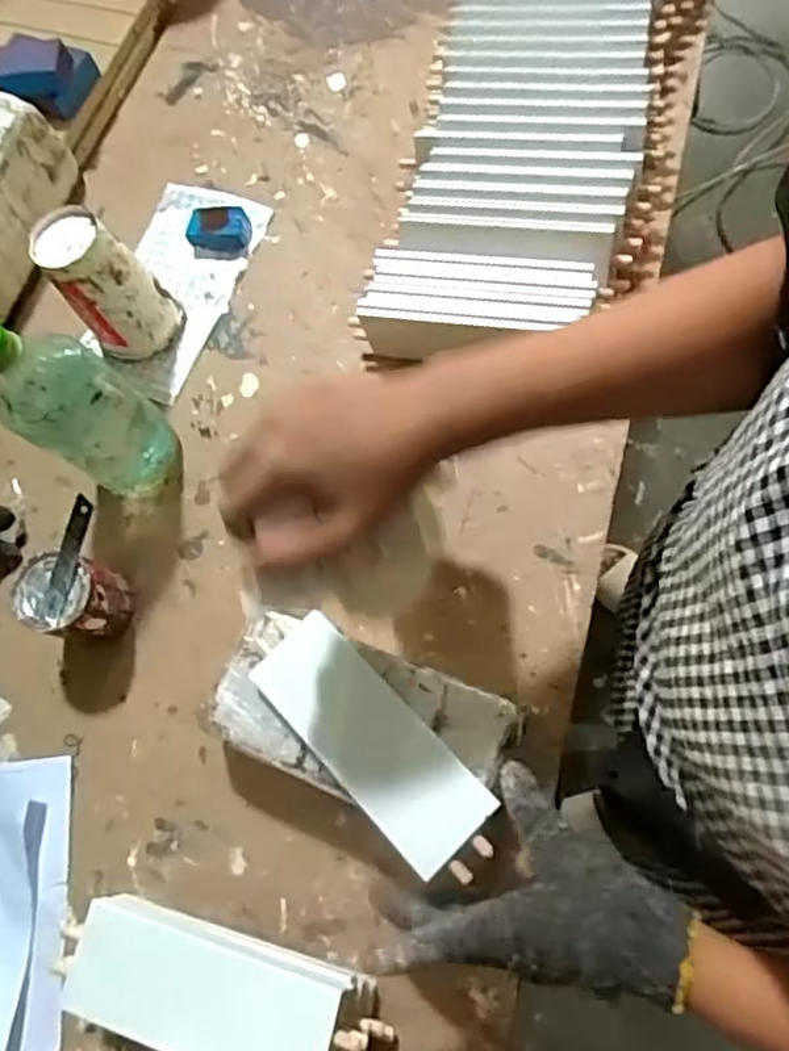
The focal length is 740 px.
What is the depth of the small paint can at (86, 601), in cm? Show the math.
Opposite edges: (10, 594), (132, 594)
True size ≈ 9.8 cm
Apparent size = 132 − 10 = 122 px
Distance from the camera = focal length × true size ÷ apparent size = 740 × 9.8 ÷ 122 = 59.4 cm
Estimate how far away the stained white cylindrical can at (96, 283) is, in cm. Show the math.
Opposite edges: (45, 217), (163, 351)
True size ≈ 15.8 cm
Apparent size = √((163 − 45)² + (351 − 217)²) = 179 px
Distance from the camera = focal length × true size ÷ apparent size = 740 × 15.8 ÷ 179 = 65.3 cm
